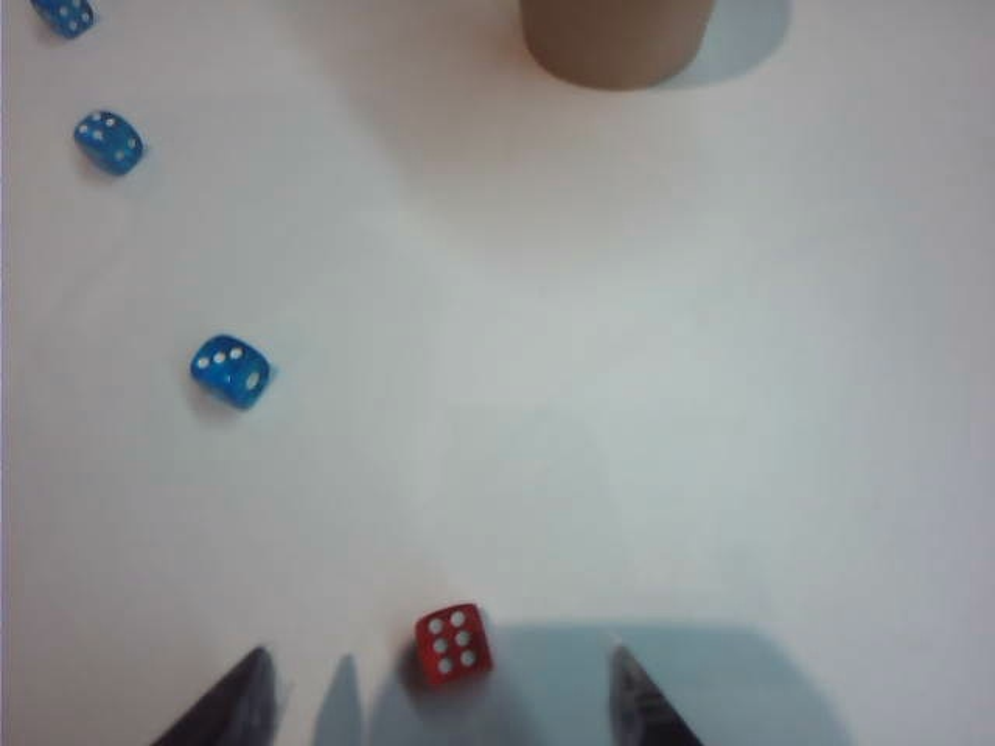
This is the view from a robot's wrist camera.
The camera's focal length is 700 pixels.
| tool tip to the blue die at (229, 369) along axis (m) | 0.064 |
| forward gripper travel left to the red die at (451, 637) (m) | 0.019 |
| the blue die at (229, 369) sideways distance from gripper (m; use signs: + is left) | +0.051 |
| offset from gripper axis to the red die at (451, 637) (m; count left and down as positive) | (+0.001, +0.022) |
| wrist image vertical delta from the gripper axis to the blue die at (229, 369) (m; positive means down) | -0.004 |
